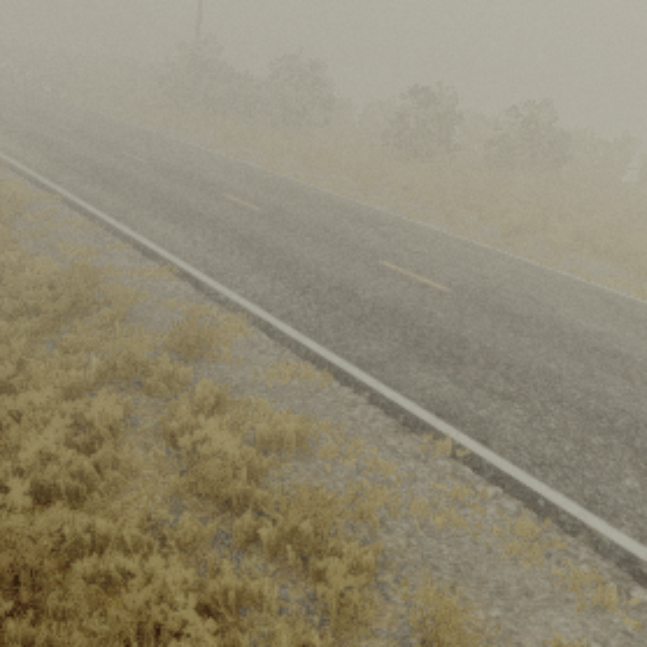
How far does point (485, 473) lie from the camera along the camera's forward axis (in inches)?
339

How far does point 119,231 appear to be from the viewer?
15.4 meters

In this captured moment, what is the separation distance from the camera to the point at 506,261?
53.3ft

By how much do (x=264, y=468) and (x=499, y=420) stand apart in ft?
10.4

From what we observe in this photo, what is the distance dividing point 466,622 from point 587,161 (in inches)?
998

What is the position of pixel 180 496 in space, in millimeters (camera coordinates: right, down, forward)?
(-1487, 1743, 7545)

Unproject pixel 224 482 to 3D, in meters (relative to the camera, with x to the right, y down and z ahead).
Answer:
(-0.99, 1.52, 7.21)

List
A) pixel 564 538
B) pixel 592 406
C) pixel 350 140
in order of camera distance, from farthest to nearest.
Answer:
pixel 350 140 → pixel 592 406 → pixel 564 538

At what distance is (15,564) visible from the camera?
5837mm

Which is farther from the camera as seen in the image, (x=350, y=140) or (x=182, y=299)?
(x=350, y=140)

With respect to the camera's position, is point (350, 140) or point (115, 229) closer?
point (115, 229)

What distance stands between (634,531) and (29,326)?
7954 millimetres

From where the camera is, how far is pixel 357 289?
1324 centimetres

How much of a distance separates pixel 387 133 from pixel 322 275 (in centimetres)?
1681

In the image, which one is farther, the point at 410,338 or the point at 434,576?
the point at 410,338

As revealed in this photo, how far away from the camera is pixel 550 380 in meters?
10.7

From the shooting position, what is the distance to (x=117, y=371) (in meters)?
9.28

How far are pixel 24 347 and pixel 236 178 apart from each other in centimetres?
1230

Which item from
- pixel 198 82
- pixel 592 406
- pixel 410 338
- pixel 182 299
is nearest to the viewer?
pixel 592 406

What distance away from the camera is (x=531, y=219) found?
1934 centimetres

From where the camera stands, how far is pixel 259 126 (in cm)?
3173
